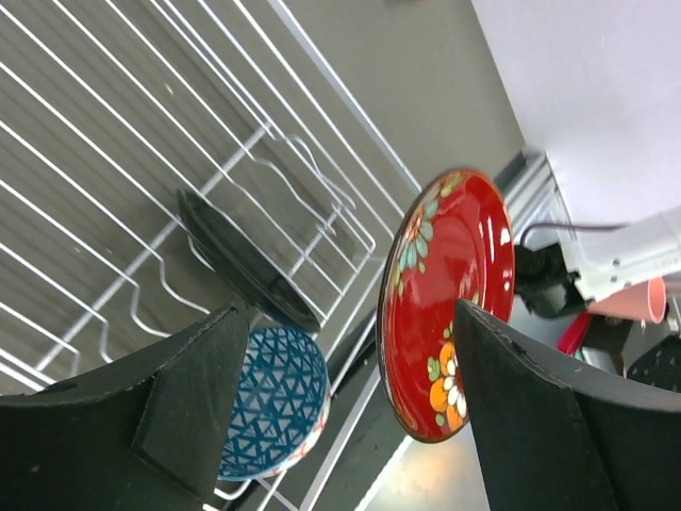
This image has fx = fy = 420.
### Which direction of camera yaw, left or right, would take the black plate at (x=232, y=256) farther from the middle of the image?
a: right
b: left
a

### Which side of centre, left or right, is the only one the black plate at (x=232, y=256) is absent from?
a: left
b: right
b

